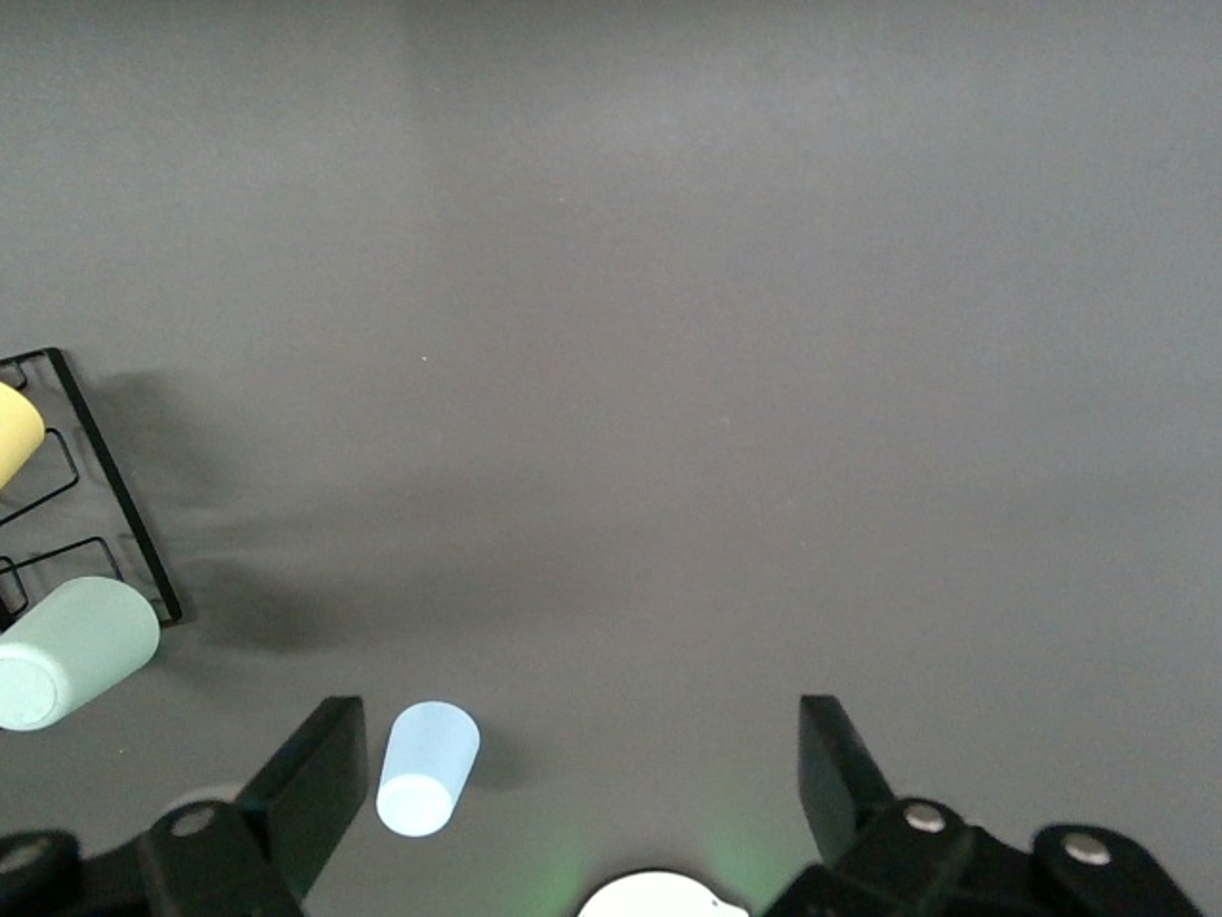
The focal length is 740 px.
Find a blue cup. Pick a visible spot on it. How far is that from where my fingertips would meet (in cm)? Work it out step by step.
Where the fingertips would meet: pixel (567, 730), depth ≈ 16.4 cm
Blue cup: pixel (428, 767), depth ≈ 55.7 cm
Forward = object depth - fingertip depth = 55.7 - 16.4 = 39.3 cm
Right of the fingertips ≈ -13.1 cm
Down from the fingertips ≈ 17.2 cm
Distance = √(forward² + right² + down²) = √(39.3² + (-13.1)² + 17.2²) = 44.9 cm
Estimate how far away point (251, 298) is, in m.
0.527
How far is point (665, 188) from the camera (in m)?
0.520
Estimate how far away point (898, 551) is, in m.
0.612
